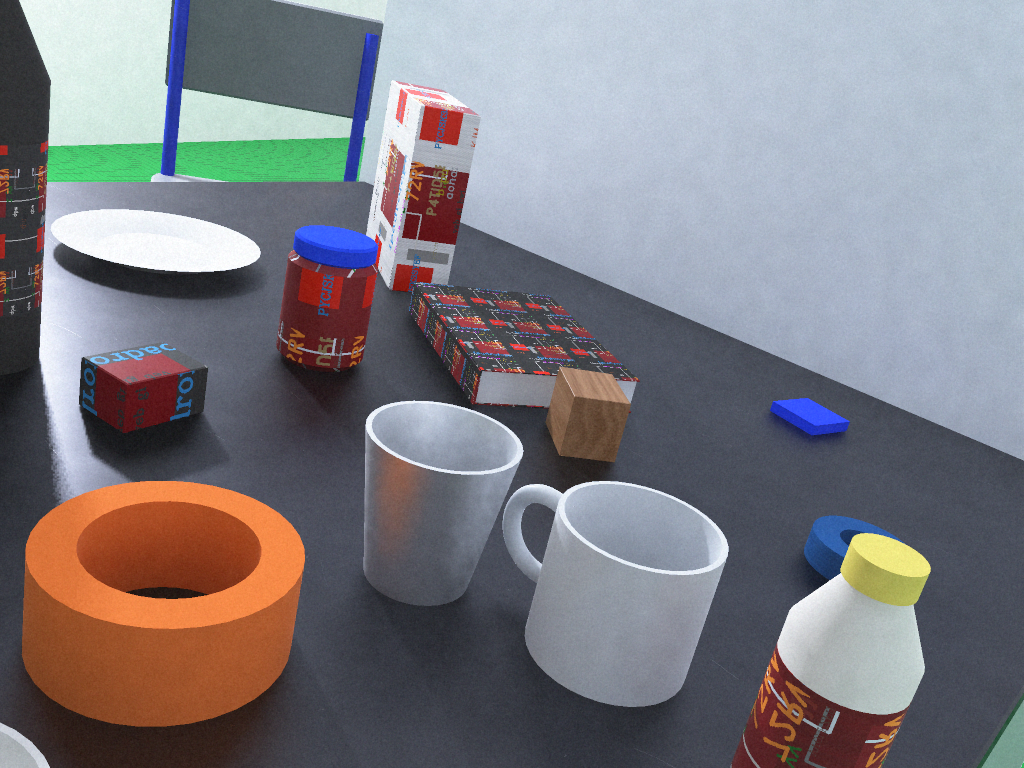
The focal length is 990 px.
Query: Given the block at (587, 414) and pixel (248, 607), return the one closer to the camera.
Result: pixel (248, 607)
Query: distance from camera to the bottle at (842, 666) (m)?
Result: ~0.373 m
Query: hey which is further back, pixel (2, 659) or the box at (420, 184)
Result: the box at (420, 184)
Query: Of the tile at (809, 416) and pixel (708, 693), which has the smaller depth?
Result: pixel (708, 693)
